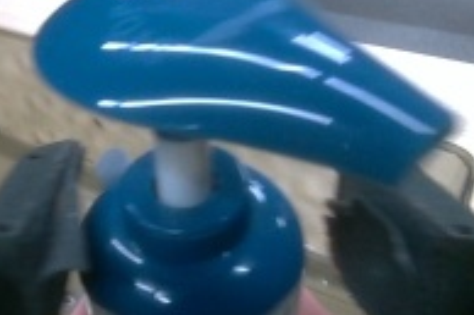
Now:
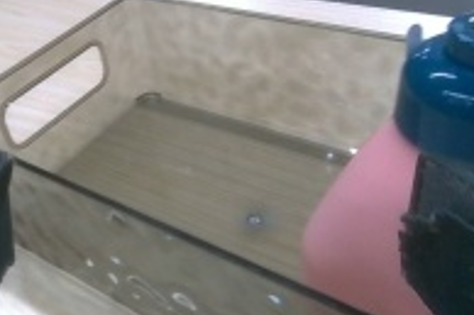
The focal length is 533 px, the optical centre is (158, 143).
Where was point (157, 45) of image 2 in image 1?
out of view
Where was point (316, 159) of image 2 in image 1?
hidden
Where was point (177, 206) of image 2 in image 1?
out of view
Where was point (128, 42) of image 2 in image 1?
out of view
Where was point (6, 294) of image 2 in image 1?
out of view
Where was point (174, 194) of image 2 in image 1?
out of view
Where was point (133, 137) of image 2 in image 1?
out of view
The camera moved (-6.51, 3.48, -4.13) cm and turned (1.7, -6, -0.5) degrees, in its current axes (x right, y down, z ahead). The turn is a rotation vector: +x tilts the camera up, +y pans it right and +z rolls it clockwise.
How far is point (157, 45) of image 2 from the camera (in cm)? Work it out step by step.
Same point in image 1: out of view, so can't triangulate
Depth by eye ≈ 35.3 cm
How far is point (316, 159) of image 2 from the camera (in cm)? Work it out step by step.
Same point in image 1: hidden, so can't triangulate
Depth by eye ≈ 30.8 cm
